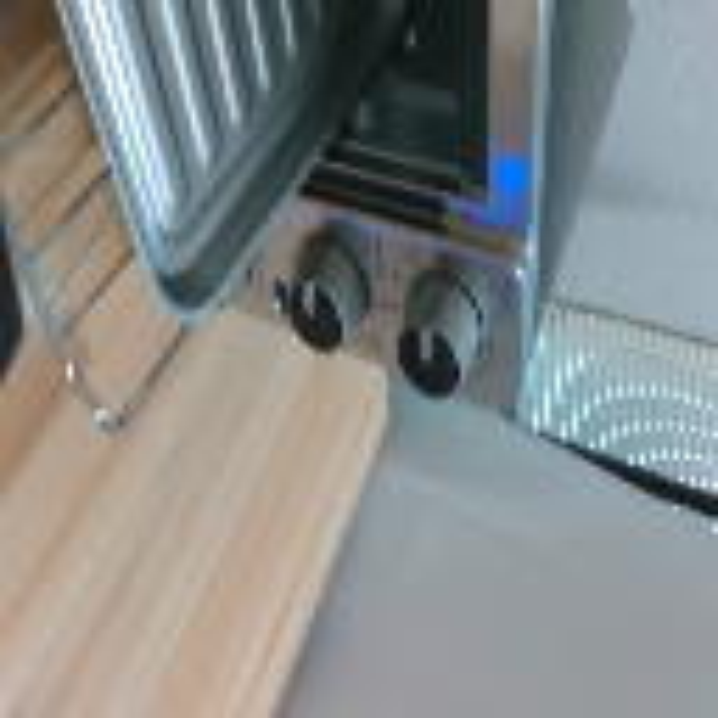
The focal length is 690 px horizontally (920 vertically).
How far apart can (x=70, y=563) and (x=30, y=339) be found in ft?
0.33

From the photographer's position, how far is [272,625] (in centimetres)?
59.2

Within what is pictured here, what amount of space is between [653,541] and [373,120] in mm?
520

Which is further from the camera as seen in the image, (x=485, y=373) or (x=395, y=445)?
(x=395, y=445)

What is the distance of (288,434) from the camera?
22.43 inches

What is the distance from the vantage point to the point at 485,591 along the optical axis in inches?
26.87

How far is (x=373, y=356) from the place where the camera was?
349 mm

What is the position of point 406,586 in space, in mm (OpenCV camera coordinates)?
(47, 170, 689)

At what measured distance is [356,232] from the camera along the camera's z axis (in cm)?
32.4

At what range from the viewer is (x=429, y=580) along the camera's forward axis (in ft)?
2.27

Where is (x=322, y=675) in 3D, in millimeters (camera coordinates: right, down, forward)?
(-35, 224, 652)

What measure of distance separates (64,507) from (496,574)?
0.45 m

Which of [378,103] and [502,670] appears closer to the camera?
[378,103]

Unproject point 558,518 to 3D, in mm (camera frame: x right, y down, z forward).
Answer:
(204, 125, 715)

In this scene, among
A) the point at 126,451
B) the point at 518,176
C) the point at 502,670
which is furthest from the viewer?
the point at 502,670

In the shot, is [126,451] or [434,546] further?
[434,546]

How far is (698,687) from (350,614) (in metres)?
0.32

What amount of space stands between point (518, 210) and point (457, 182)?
28mm

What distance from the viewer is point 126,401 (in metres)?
0.40

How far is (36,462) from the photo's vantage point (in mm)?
347

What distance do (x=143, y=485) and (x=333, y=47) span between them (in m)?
0.22

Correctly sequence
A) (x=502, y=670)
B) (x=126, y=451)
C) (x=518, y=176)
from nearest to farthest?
(x=518, y=176)
(x=126, y=451)
(x=502, y=670)

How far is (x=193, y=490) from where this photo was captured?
46.5cm
